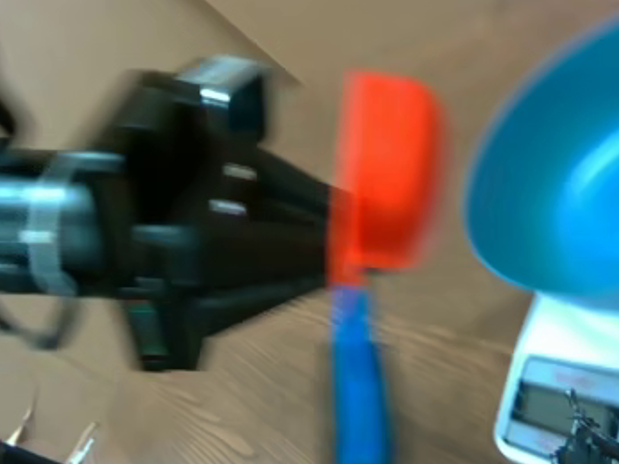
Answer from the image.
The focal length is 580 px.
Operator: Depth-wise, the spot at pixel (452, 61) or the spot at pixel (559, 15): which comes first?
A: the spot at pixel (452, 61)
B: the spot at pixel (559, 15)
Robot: B
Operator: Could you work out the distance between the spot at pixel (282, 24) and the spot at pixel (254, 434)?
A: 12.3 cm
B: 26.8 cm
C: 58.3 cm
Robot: C
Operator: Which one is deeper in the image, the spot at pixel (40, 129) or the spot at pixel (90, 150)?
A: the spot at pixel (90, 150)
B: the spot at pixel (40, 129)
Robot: B
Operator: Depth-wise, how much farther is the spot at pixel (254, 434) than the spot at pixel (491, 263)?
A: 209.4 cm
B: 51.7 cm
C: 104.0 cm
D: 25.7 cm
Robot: D
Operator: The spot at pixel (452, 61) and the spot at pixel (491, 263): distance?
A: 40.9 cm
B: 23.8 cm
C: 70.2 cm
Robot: A
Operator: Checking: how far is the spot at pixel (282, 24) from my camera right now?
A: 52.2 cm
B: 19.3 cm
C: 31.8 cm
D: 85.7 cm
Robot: D
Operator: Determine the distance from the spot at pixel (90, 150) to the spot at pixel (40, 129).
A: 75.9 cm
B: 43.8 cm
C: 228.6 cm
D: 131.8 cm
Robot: A
